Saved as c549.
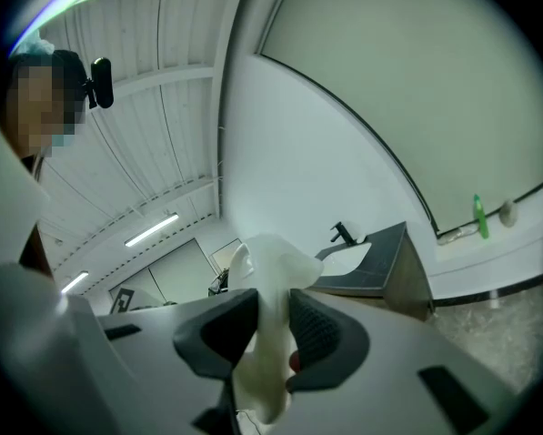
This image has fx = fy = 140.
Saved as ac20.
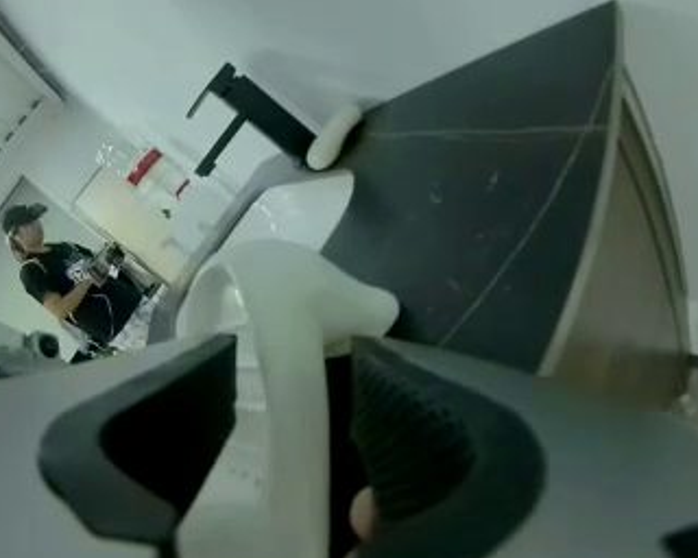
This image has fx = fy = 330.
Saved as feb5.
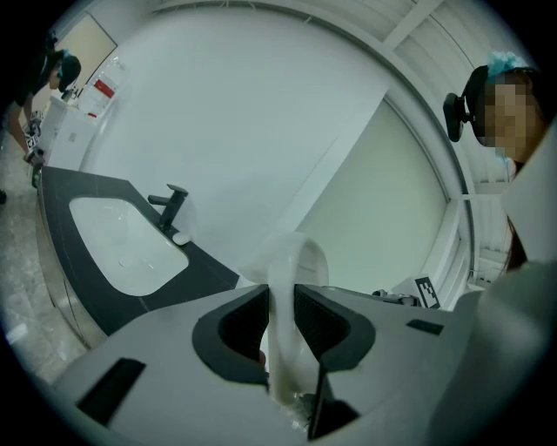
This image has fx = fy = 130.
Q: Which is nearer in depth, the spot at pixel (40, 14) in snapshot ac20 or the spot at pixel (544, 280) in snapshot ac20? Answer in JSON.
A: {"estimate": "spot at pixel (544, 280) in snapshot ac20"}
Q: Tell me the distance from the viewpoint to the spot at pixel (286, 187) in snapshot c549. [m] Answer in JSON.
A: {"estimate_m": 1.23}
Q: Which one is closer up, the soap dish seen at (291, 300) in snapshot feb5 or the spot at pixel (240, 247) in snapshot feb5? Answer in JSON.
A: {"estimate": "soap dish seen at (291, 300) in snapshot feb5"}
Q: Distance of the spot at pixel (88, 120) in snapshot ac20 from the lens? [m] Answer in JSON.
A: {"estimate_m": 2.45}
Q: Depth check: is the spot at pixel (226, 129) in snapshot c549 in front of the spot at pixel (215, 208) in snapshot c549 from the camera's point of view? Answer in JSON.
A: {"estimate": true}
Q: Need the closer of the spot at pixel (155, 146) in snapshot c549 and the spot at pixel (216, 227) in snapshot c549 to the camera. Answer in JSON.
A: {"estimate": "spot at pixel (155, 146) in snapshot c549"}
